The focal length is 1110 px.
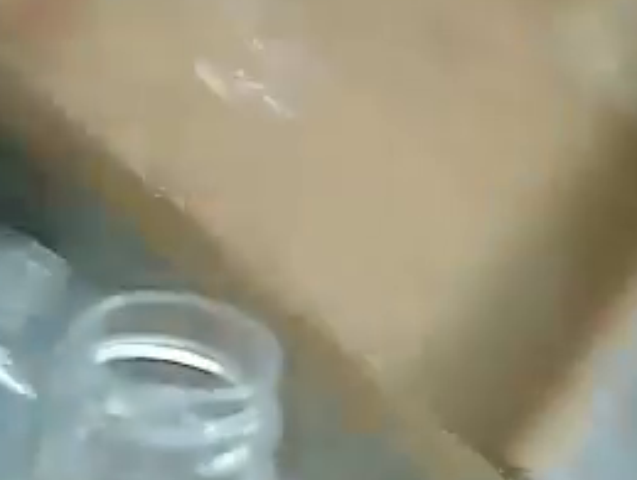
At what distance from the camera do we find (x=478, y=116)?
0.978 feet

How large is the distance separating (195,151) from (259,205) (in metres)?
0.02

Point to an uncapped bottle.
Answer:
(151, 412)

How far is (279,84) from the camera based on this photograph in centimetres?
28.7

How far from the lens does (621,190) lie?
0.987ft

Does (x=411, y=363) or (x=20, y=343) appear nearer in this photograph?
(x=20, y=343)

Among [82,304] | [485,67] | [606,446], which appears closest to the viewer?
[82,304]

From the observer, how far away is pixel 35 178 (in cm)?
26.4

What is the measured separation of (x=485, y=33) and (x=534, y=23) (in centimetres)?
1.4

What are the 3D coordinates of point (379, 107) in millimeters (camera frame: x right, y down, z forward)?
(15, -33, 292)

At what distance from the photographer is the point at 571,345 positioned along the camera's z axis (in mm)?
283

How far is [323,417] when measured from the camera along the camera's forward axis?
26.2cm

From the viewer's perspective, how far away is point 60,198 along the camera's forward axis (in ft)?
0.87

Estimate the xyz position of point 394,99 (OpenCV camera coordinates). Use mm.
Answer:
(19, -35, 294)

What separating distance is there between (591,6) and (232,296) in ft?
0.44

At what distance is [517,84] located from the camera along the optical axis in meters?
0.30

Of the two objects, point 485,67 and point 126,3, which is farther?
point 485,67

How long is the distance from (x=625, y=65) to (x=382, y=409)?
0.13 m
